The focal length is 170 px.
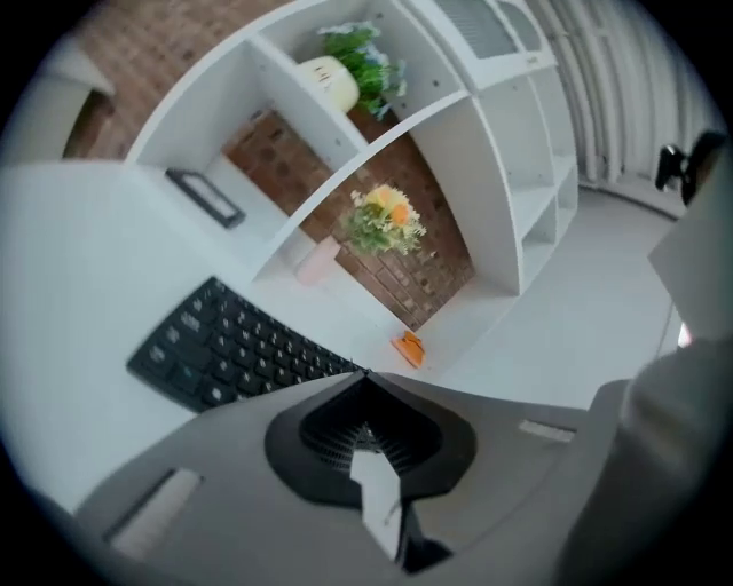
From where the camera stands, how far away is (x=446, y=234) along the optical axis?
0.696 meters

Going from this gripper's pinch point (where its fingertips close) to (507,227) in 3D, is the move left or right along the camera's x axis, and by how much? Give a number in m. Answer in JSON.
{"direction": "right", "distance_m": 0.382}

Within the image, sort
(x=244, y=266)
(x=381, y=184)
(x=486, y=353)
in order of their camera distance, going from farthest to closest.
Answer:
(x=486, y=353), (x=381, y=184), (x=244, y=266)

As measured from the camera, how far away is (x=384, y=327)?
676mm

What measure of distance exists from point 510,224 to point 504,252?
0.132 meters

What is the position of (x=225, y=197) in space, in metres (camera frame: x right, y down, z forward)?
(-0.285, -0.185, 0.263)

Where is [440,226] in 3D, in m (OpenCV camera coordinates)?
(0.305, -0.266, 0.667)

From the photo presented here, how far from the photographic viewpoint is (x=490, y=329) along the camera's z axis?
1.913ft

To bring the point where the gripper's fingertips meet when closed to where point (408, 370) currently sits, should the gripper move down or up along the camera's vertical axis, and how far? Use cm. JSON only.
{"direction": "down", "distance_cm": 22.1}

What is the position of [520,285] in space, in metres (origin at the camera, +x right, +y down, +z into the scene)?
(0.572, -0.015, 0.522)

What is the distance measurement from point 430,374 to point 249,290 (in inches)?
27.21

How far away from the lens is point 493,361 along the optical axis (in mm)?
593

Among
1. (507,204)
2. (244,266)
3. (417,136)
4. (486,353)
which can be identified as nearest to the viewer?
(244,266)

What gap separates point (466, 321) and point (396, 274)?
14.17 inches

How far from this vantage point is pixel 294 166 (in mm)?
407

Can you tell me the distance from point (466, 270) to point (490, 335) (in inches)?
15.45

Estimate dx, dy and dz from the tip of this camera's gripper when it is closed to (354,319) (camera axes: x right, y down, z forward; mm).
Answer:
(-46, 37, 392)

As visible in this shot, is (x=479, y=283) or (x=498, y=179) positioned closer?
(x=498, y=179)

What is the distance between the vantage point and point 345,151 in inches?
9.30

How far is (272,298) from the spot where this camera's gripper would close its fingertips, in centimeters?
20.7

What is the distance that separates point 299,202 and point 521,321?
2.948 ft

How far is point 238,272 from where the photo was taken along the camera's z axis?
0.205 meters

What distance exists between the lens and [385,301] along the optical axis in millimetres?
758

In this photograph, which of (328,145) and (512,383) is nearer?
(328,145)

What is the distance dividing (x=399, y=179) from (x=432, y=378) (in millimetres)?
755

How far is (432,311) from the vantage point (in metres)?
0.912

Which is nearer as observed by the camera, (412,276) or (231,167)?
(231,167)
